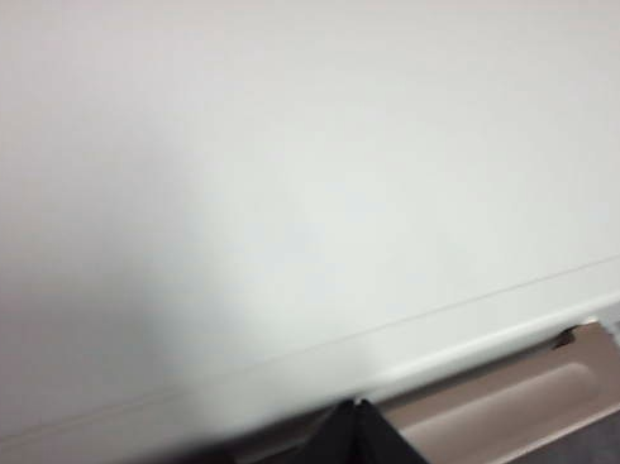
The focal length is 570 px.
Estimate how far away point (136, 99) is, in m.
0.16
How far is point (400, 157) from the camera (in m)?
0.18
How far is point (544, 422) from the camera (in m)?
0.15
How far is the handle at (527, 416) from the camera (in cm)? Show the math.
Physical size ≈ 2.5 cm
Edges: (504, 361), (540, 447)
Size in pixels = √((540 − 504)² + (447 − 361)²) = 93 px
Depth = focal length × physical size ÷ size in pixels = 570 × 2.5 ÷ 93 = 15.3 cm
